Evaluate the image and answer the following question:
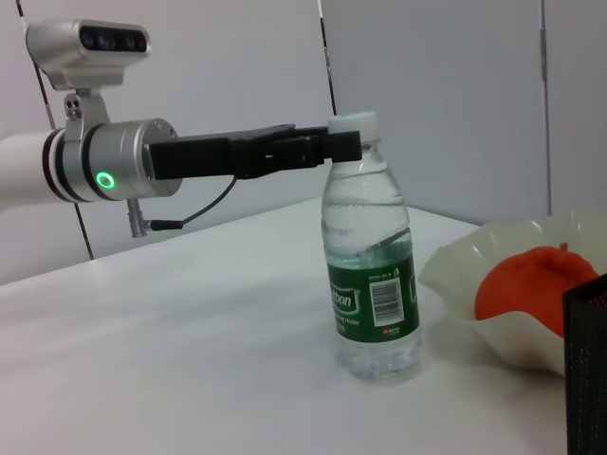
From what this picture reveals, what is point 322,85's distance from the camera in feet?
2.889

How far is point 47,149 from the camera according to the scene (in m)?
0.409

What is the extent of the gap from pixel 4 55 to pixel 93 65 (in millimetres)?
412

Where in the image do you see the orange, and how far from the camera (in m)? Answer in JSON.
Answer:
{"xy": [531, 283], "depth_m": 0.379}

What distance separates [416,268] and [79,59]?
1.190 ft

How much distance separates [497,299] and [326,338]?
0.489 feet

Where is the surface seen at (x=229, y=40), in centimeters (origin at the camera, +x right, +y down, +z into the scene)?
(-11.4, -26.6, 81.3)

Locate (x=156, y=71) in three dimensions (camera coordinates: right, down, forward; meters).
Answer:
(-0.208, -0.215, 0.787)

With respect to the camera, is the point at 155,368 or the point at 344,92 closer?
the point at 155,368

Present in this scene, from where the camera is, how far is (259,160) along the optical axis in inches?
14.00

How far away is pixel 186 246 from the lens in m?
0.778

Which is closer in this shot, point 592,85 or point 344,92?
point 592,85

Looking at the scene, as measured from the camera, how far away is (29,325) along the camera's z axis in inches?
23.55

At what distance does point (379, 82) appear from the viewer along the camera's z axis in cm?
77.3

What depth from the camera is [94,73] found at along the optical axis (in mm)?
394

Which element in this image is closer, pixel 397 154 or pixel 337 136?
pixel 337 136

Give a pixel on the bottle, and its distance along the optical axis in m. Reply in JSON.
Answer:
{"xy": [372, 276], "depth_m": 0.360}

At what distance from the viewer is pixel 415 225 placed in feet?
2.346

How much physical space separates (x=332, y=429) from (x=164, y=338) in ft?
0.711
